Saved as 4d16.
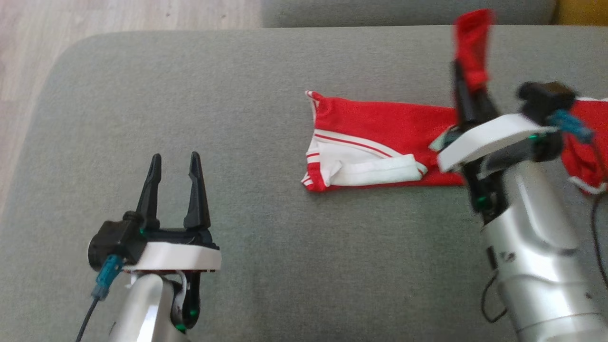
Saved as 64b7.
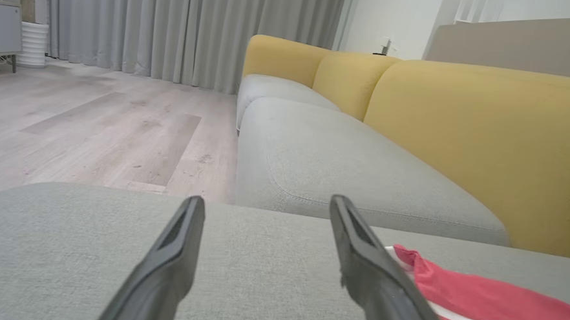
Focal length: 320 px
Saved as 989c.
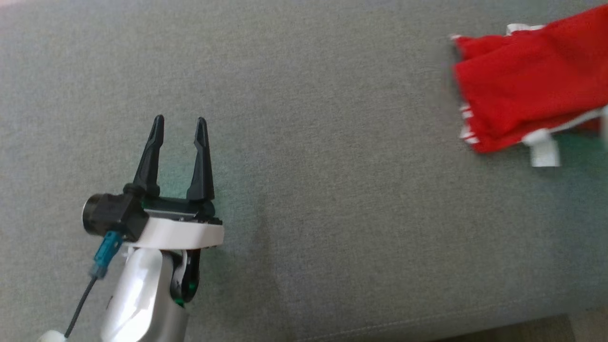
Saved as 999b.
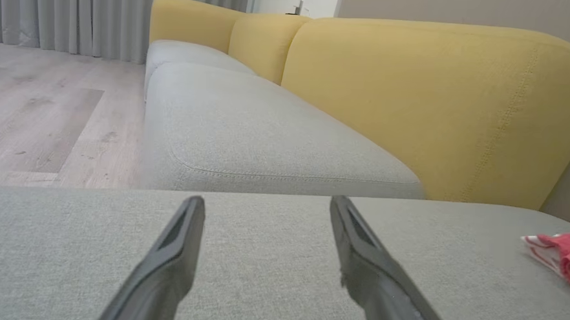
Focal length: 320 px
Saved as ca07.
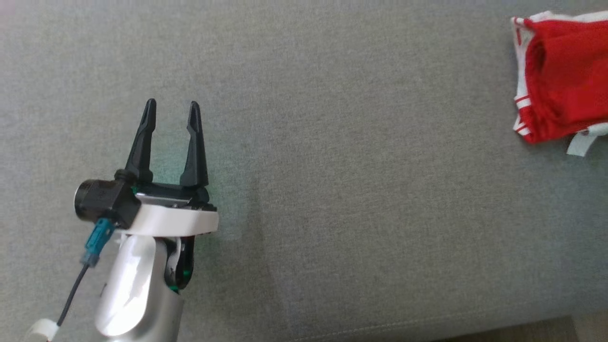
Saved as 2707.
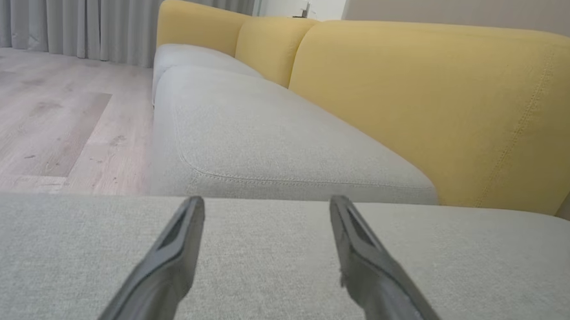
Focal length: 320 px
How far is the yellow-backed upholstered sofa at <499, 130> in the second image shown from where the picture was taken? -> around 2.7 feet
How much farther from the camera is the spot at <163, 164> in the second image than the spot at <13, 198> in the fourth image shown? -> 3.6 feet
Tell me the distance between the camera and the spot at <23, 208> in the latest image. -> around 0.8 feet
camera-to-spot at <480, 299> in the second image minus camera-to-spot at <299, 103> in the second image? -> around -3.9 feet
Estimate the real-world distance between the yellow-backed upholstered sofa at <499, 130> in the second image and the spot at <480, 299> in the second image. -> around 2.3 feet
